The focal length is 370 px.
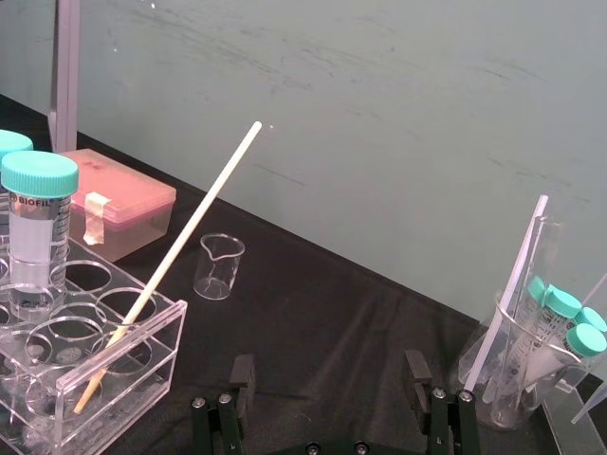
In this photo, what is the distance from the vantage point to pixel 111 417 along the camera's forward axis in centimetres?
21.5

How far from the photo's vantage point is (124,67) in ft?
2.71

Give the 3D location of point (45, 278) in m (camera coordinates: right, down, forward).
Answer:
(-0.154, 0.026, 0.217)

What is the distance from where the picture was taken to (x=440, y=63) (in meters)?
0.62

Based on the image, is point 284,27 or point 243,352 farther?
point 284,27

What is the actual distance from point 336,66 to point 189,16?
1.054 feet

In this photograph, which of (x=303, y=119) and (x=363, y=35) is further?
(x=303, y=119)

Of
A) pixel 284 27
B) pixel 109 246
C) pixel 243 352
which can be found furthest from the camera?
pixel 284 27

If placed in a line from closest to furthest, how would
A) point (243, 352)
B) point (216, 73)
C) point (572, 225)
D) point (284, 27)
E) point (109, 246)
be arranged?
point (243, 352) → point (109, 246) → point (572, 225) → point (284, 27) → point (216, 73)

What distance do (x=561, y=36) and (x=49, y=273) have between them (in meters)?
0.71

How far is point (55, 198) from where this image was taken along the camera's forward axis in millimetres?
199

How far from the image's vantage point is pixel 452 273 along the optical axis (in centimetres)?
73.1

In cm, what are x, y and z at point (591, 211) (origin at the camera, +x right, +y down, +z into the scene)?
(47.7, -3.6, 62.1)

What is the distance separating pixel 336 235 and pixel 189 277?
0.47m

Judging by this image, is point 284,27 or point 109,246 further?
point 284,27

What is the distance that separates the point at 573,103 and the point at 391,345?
0.51 metres

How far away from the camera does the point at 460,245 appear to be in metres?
0.71

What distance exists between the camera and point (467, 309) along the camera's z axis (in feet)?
2.43

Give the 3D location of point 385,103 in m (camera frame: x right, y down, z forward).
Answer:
(0.142, -0.235, 0.673)

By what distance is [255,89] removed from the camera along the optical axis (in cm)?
74.5

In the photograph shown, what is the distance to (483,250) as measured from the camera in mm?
699

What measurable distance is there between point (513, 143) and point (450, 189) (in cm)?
12.4

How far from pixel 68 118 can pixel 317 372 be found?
421 mm
